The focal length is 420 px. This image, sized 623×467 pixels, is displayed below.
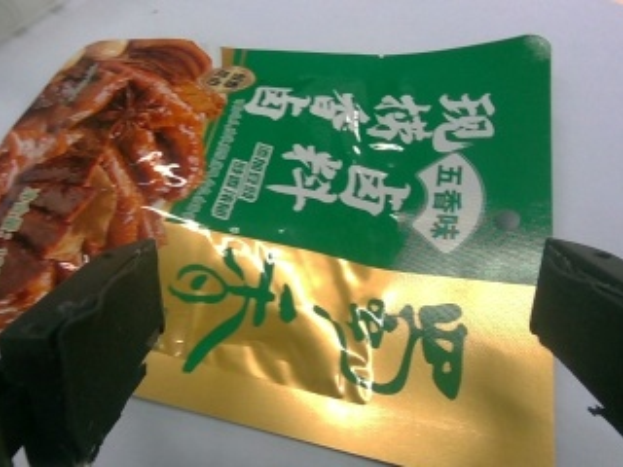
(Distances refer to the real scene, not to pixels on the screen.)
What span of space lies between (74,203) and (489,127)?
0.165 meters

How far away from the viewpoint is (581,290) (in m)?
0.077

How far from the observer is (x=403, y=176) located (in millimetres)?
161

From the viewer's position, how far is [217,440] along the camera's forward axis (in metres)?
0.127

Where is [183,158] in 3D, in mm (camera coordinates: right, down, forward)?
(-51, -30, 169)

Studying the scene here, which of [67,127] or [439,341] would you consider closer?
[439,341]

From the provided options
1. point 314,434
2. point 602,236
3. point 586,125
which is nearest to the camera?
point 314,434

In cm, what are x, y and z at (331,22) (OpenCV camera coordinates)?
(1.1, -11.2, 22.3)

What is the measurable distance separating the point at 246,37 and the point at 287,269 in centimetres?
14.0

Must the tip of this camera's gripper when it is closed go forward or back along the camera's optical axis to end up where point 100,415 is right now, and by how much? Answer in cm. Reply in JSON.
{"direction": "back", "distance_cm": 4.4}

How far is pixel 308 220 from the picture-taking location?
6.06 inches

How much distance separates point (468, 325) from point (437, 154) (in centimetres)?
6.7

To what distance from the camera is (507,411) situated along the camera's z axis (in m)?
0.121

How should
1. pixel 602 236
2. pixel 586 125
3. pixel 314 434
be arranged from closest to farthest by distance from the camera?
pixel 314 434 < pixel 602 236 < pixel 586 125

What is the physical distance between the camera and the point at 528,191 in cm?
15.4

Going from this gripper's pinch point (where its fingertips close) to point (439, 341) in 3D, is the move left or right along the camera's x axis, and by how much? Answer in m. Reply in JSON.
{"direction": "right", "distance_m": 0.031}

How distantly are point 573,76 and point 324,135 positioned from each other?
12.0 centimetres

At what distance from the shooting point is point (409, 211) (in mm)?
154

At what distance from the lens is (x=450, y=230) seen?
0.494ft

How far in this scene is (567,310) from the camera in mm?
81

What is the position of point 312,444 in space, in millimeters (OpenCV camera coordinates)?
(0, 62, 124)

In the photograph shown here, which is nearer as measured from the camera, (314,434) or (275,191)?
(314,434)

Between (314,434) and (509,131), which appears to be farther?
(509,131)

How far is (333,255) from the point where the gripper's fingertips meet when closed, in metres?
0.035

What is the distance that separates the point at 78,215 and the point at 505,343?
157 millimetres

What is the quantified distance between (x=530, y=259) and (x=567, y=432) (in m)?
0.054

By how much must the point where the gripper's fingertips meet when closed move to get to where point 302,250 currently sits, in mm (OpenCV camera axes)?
(-12, -1, 37)
